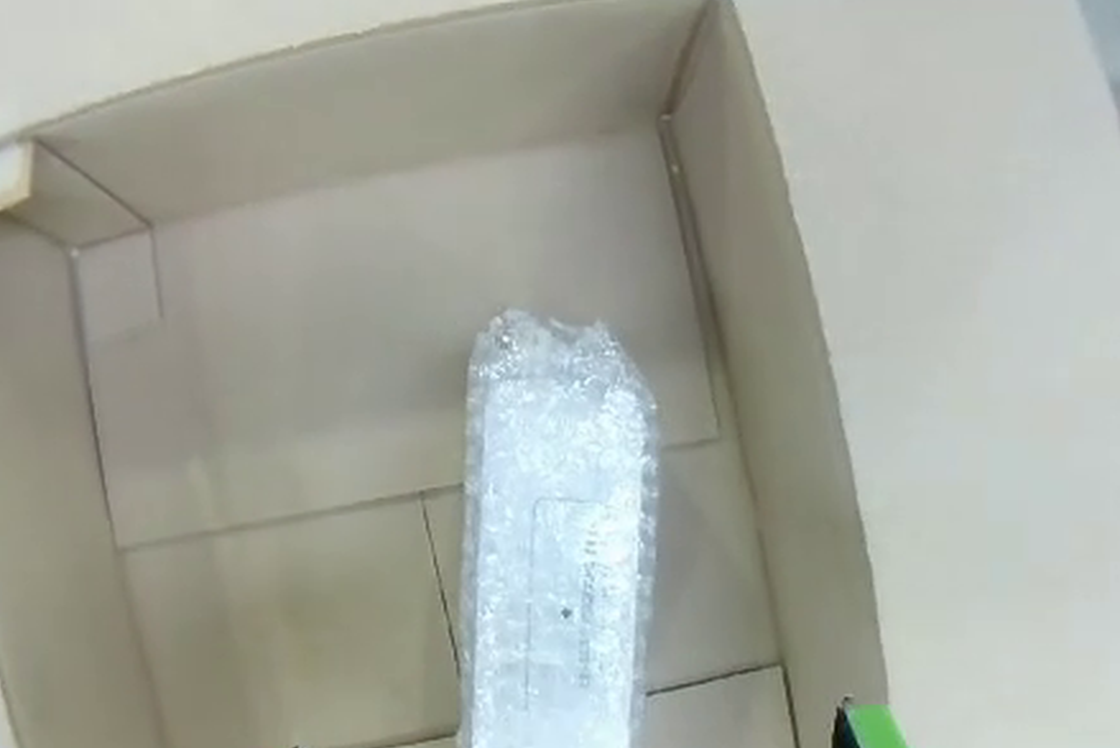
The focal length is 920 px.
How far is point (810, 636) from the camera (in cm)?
30.7
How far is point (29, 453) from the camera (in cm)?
28.3
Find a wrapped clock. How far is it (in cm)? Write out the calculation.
Location: (560, 598)
Endpoints: (462, 599), (651, 605)
Size in the image = √((651 - 462)² + (605 - 599)²) = 189 px
Physical size ≈ 5.6 cm
Distance from the camera = focal length × physical size / size in the image = 920 × 5.6 / 189 = 27.3 cm
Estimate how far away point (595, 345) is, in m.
0.260
